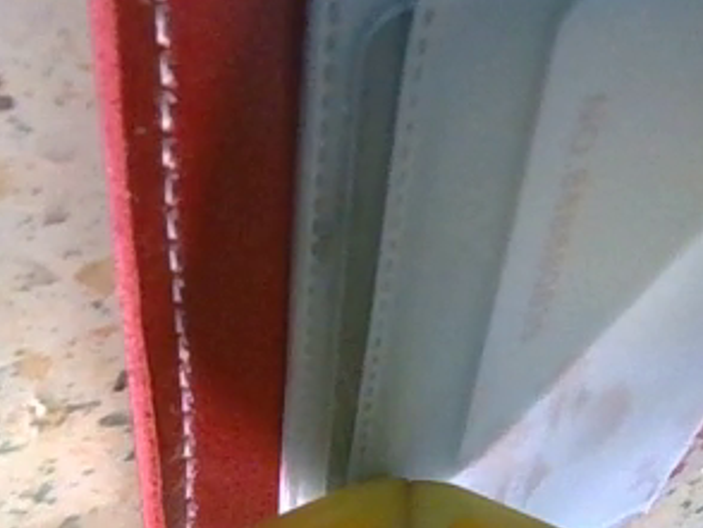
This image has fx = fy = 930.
greater camera distance (pixel x=587, y=209, pixel x=697, y=311): Pixel x=697, y=311
pixel x=362, y=412 depth from viewpoint: 8.2 cm
pixel x=371, y=139 range from camera: 6.4 cm
